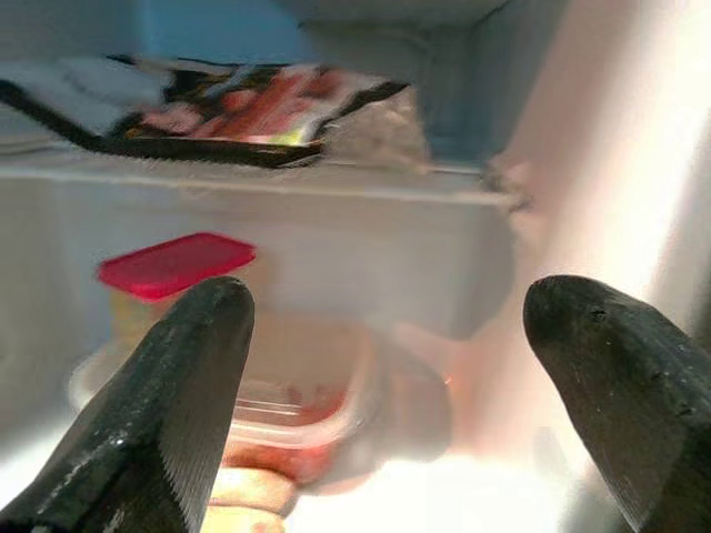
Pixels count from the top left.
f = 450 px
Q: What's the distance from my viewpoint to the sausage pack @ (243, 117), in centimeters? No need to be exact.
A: Somewhere near 21 centimeters.
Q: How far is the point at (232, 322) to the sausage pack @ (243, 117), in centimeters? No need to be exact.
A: Best guess: 15 centimeters.
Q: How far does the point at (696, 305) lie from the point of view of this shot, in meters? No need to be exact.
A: Maybe 0.12 meters.
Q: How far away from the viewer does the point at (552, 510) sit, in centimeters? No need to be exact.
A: Approximately 16 centimeters.
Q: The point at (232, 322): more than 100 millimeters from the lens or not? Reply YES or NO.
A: NO
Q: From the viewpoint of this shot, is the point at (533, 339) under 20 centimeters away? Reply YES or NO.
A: YES
